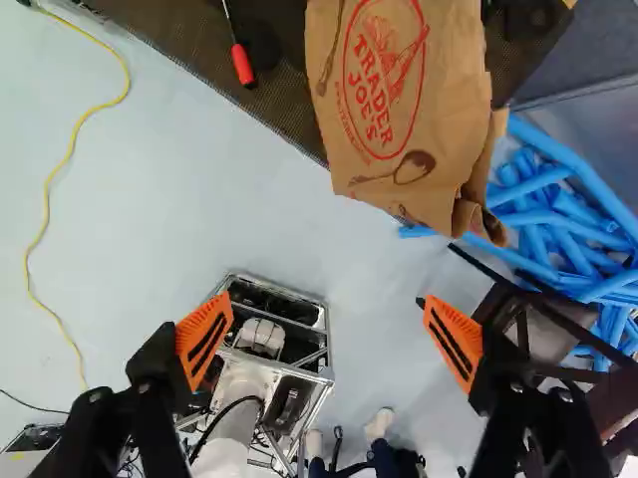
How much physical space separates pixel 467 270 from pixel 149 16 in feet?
4.992

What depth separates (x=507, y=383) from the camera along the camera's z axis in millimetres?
107

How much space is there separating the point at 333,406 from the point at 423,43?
1.916 m

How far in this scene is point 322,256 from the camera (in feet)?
4.152

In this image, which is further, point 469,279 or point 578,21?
point 469,279

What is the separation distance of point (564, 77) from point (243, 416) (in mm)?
1402

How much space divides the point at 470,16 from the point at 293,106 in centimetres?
35.2

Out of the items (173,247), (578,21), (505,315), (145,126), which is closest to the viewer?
(578,21)

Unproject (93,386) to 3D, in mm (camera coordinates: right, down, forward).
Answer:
(-1556, 914, 1511)

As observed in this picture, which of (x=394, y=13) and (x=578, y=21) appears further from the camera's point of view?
(x=578, y=21)

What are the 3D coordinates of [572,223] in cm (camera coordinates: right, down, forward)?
(108.7, -11.1, 104.3)

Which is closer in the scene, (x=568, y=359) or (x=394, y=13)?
(x=394, y=13)

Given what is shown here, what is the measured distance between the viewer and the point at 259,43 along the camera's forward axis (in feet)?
1.370

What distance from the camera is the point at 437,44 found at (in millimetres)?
206

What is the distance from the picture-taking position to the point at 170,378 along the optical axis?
111mm

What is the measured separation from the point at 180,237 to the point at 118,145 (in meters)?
0.477

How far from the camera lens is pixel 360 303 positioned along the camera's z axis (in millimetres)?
1366

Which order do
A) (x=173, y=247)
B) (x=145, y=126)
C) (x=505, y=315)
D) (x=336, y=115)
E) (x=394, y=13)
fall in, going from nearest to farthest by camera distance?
1. (x=394, y=13)
2. (x=336, y=115)
3. (x=505, y=315)
4. (x=145, y=126)
5. (x=173, y=247)

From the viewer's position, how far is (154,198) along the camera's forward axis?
1.134m

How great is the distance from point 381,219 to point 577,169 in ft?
2.612

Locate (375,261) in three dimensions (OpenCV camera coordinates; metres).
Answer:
(0.247, 0.071, 1.283)

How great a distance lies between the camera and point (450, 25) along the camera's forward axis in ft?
0.617

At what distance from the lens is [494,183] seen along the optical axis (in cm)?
111.1
